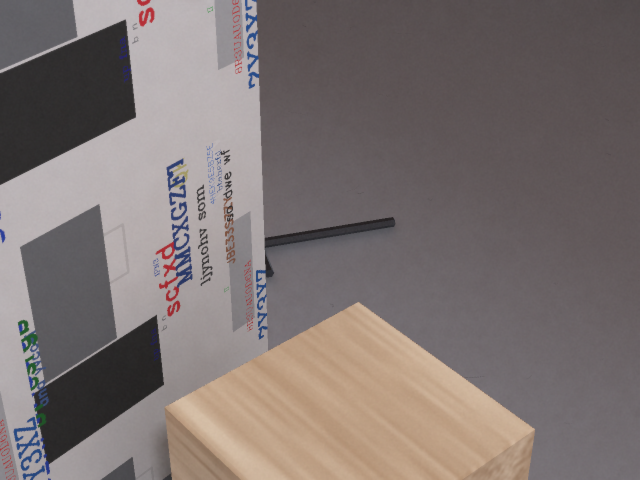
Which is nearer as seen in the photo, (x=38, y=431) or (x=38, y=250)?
(x=38, y=250)

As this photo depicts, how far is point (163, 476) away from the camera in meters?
0.315

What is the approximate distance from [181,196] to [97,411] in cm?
5.6

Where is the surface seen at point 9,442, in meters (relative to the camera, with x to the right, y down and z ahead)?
(-0.069, 0.045, 0.264)

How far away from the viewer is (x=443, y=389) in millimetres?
262

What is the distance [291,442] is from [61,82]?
0.087 metres

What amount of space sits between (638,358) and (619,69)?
18.6cm

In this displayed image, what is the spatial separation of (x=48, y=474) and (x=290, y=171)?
0.187m

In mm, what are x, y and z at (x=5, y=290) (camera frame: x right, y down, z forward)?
(-65, 10, 245)

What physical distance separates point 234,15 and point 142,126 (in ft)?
0.108

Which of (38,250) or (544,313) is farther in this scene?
(544,313)

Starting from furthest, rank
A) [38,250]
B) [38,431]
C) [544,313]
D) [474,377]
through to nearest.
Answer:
[544,313]
[474,377]
[38,431]
[38,250]

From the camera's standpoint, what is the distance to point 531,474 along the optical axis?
31.8 centimetres

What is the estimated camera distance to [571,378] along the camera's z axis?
1.143ft

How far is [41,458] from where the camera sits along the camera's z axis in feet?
0.900

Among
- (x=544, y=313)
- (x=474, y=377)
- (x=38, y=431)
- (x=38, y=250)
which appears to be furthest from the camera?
(x=544, y=313)

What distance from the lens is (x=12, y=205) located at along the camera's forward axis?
0.778 feet

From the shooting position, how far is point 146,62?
25.0cm

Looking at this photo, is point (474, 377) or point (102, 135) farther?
point (474, 377)

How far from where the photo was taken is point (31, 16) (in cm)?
22.2

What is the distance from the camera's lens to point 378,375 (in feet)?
0.873

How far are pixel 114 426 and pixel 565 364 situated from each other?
139 mm

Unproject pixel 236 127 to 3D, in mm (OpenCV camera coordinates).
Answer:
(-20, -27, 281)
